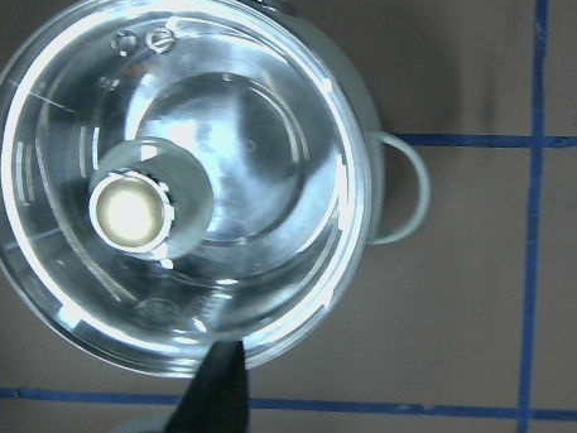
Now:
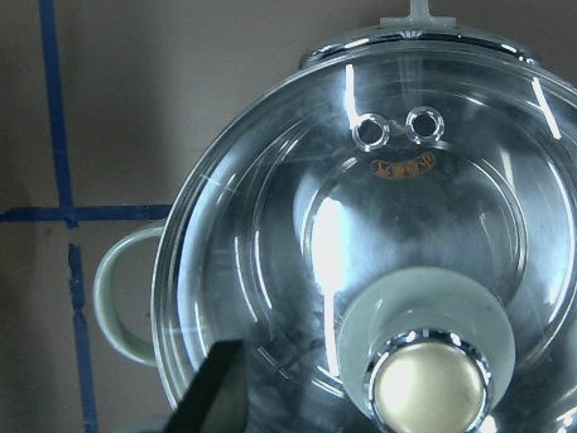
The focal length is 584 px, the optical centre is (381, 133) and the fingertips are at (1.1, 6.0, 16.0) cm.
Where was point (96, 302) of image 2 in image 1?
out of view
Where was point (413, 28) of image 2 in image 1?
out of view
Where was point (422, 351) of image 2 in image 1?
[136, 184]
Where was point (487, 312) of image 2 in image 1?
[192, 172]
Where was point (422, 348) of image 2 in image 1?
[137, 182]
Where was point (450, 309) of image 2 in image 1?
[166, 166]
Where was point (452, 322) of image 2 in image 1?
[165, 174]
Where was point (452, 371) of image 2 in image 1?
[150, 202]
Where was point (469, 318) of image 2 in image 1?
[177, 173]
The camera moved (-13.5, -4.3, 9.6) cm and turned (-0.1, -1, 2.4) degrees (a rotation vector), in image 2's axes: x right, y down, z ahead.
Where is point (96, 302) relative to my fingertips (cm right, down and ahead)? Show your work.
Same point in image 1: out of view, so can't triangulate
Estimated depth ≈ 28.0 cm
Right of the camera = (x - centre x) · depth / focal length = (96 - 381) · 28.0 / 584 = -13.7 cm
Down from the camera = (y - centre y) · depth / focal length = (302 - 133) · 28.0 / 584 = 8.1 cm
From the fingertips = (right, down, depth) - fingertips = (-13.7, 8.1, 28.0) - (1.1, 6.0, 16.0) = (-14.8, 2.1, 12.0) cm
If I closed now, would that point be between the fingertips? no
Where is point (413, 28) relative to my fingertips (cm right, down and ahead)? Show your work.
Same point in image 1: out of view, so can't triangulate
Estimated depth ≈ 26.4 cm
Right of the camera = (x - centre x) · depth / focal length = (413 - 381) · 26.4 / 584 = 1.4 cm
Down from the camera = (y - centre y) · depth / focal length = (28 - 133) · 26.4 / 584 = -4.7 cm
From the fingertips = (right, down, depth) - fingertips = (1.4, -4.7, 26.4) - (1.1, 6.0, 16.0) = (0.3, -10.7, 10.4) cm
If I closed now, would that point be between the fingertips? no
